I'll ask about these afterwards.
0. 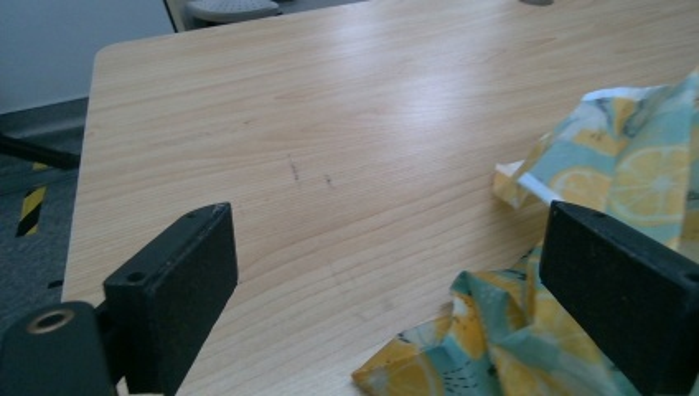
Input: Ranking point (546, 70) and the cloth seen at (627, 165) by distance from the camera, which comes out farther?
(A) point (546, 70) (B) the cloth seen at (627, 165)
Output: A
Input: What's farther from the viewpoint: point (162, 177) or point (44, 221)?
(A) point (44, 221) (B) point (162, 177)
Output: A
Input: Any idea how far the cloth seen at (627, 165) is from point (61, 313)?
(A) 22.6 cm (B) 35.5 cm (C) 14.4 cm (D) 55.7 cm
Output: A
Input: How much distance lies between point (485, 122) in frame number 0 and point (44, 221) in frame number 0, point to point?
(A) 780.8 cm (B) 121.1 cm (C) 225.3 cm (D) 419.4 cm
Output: B
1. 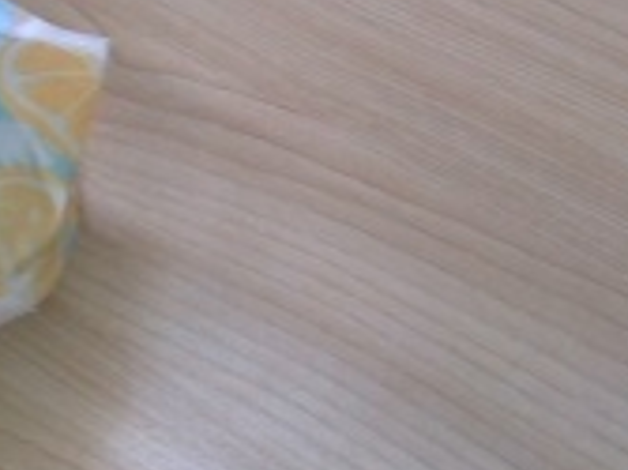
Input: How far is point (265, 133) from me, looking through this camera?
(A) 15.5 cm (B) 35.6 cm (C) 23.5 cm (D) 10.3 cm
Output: C
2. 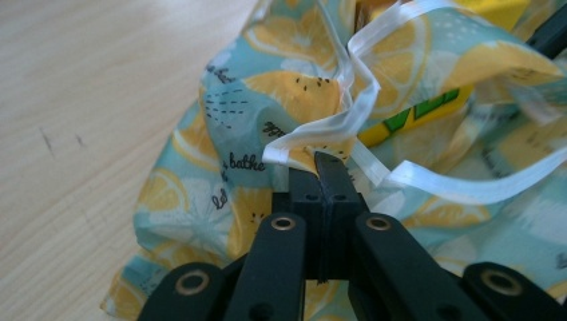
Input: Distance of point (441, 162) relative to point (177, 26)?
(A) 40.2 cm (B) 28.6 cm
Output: B
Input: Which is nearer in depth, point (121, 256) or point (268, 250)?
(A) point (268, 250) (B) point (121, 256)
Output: A
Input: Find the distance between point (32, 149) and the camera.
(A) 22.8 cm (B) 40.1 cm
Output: A
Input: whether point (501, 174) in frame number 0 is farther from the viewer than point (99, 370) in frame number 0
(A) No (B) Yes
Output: B
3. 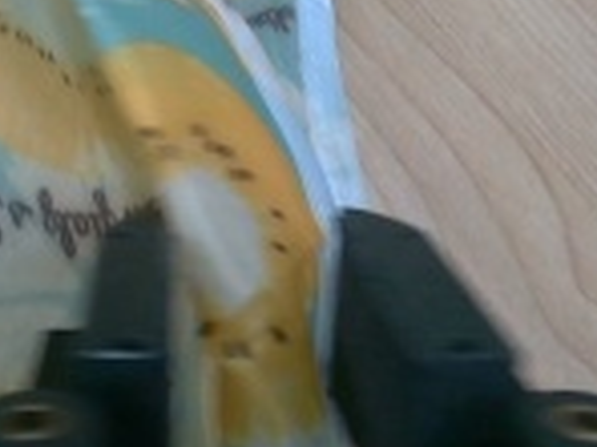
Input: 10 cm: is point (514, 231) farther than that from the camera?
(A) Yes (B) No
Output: A
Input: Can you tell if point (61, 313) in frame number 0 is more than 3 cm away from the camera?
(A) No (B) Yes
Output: B
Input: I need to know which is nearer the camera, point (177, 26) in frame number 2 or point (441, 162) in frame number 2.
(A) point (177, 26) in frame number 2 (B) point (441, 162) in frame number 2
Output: B
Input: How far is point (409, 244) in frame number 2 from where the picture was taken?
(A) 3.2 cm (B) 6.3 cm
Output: B
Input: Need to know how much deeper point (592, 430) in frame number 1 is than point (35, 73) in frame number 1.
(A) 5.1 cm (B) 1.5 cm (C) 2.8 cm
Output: C
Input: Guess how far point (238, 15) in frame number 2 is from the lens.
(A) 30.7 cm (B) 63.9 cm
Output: A
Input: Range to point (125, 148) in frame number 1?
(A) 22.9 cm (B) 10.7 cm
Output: A
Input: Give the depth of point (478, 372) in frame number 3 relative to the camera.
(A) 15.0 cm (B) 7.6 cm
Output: B
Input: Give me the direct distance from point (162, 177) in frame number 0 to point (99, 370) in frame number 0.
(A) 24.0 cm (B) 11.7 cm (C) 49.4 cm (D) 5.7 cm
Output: A
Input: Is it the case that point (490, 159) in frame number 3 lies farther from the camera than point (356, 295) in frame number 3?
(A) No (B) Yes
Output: B
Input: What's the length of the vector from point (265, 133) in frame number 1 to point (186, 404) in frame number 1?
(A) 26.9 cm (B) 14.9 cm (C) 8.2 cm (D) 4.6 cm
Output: C
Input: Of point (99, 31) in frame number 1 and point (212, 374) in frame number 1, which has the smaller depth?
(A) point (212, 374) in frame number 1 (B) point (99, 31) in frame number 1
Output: A
